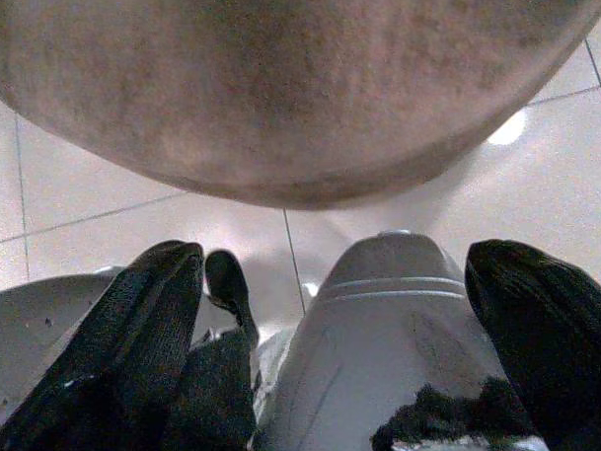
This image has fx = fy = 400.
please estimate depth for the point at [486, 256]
93mm
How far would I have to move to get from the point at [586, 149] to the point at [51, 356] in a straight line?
735mm
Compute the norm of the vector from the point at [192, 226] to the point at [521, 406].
674mm
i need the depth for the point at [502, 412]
83mm
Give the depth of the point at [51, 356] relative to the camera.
63mm
